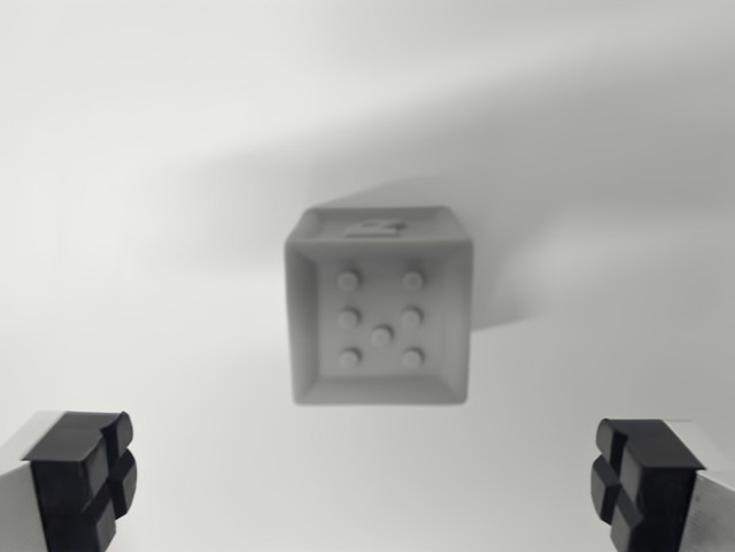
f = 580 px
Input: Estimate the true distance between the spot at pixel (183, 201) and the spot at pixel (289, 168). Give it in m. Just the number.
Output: 0.042
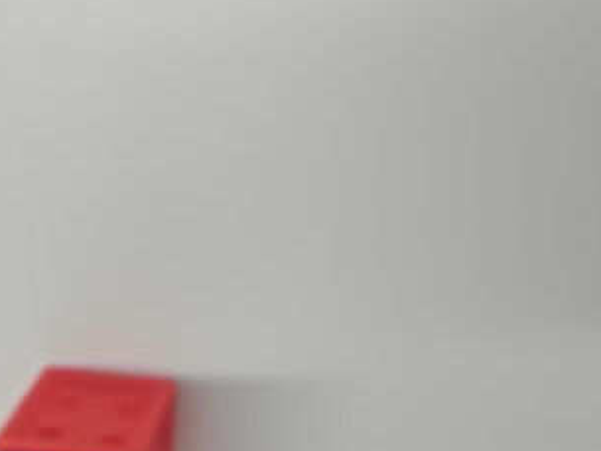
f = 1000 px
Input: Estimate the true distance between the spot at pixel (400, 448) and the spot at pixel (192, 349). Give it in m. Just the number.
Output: 0.097
